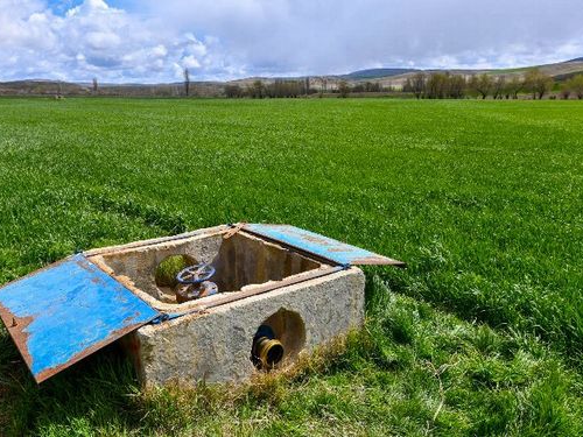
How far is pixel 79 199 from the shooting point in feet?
35.5

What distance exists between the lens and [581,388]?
14.3 ft

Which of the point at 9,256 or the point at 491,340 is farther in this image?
the point at 9,256

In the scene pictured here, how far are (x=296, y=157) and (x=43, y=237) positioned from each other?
9.71m

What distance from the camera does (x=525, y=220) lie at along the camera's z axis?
28.9ft

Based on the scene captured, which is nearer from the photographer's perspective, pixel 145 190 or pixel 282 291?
pixel 282 291

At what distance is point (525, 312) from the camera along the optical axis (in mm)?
5486

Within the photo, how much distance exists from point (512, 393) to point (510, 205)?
6.46 meters

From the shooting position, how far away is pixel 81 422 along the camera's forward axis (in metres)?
3.67

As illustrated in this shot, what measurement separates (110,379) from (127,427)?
0.40 m

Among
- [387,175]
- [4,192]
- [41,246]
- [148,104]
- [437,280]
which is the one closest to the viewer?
[437,280]

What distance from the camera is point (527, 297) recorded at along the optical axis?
5.61 m

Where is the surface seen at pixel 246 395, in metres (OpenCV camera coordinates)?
(-0.34, 1.34, 4.11)

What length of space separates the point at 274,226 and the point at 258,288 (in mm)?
2025

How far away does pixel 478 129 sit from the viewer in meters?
27.2

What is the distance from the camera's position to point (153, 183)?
12447 mm

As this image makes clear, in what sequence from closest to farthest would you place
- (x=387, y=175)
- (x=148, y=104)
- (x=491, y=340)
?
1. (x=491, y=340)
2. (x=387, y=175)
3. (x=148, y=104)

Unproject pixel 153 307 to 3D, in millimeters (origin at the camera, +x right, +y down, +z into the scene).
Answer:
(-987, 633, 3865)

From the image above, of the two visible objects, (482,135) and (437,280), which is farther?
(482,135)

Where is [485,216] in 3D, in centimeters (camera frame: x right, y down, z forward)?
(316, -4, 903)

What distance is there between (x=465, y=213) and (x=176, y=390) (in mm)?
6683

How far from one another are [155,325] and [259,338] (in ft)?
3.55

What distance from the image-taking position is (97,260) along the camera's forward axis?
4.97m
